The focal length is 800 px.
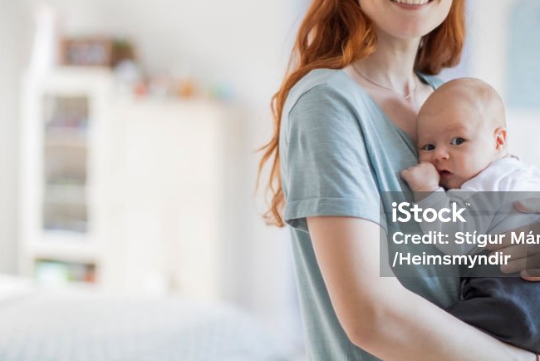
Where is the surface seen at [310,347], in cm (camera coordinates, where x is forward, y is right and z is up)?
(115, 6, -24)

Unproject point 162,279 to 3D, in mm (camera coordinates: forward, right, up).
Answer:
(3837, -506, -467)

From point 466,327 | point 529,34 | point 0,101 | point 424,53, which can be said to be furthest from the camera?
point 0,101

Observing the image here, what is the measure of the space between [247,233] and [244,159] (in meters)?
0.37

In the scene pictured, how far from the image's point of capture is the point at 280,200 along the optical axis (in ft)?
3.97

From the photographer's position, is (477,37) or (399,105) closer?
(399,105)

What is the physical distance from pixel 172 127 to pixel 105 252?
27.4 inches

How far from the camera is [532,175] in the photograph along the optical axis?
1.12m

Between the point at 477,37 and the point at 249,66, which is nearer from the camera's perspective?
the point at 477,37

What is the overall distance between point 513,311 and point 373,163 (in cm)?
27

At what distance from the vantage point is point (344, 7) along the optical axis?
3.62ft

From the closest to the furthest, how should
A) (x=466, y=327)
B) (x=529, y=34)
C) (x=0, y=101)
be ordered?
(x=466, y=327) → (x=529, y=34) → (x=0, y=101)

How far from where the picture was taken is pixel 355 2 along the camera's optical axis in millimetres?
1108

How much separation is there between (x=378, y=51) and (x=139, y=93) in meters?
2.89

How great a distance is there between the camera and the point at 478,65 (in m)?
3.39

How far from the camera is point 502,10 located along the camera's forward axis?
10.9ft

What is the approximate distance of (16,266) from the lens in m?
4.13

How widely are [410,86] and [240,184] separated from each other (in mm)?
2845

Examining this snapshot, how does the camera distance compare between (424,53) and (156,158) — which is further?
(156,158)

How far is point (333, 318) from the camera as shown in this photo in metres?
1.08

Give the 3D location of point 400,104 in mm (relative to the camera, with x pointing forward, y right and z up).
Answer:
(1116, 182, 106)

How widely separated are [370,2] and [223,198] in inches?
109

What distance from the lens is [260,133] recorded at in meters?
3.99
